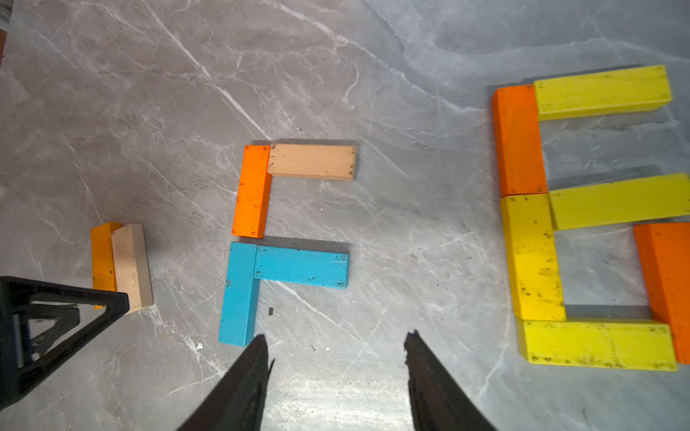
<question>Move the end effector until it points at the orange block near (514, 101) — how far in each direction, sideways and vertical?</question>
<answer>Right 150 mm, up 74 mm</answer>
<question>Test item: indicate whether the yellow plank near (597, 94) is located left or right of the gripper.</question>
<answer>Right</answer>
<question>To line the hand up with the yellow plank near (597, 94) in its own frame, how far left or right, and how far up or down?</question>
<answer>Right 209 mm, up 79 mm</answer>
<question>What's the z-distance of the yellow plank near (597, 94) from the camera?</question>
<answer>195 mm</answer>
